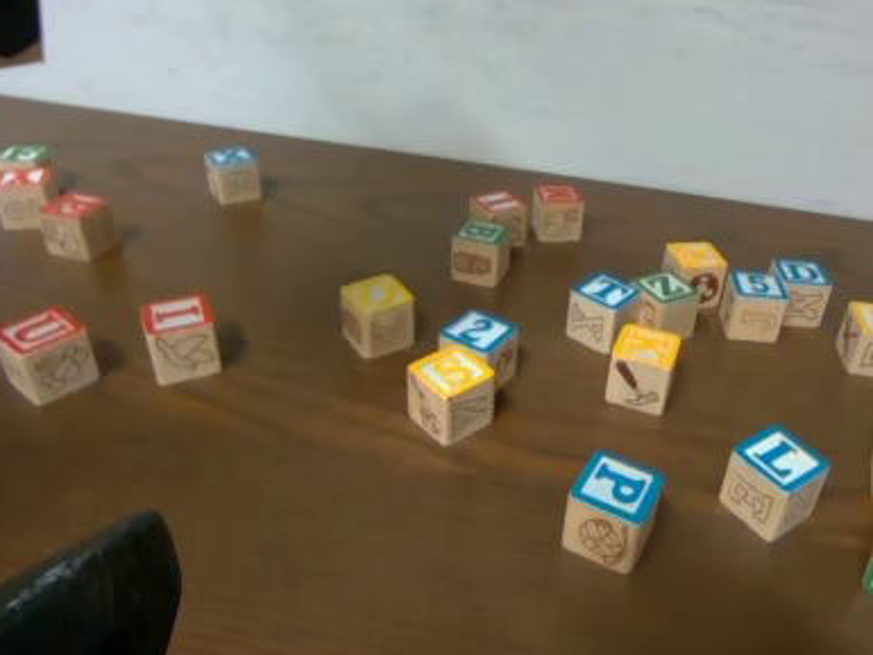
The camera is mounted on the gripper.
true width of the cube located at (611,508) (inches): 1.3
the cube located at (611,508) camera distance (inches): 11.0
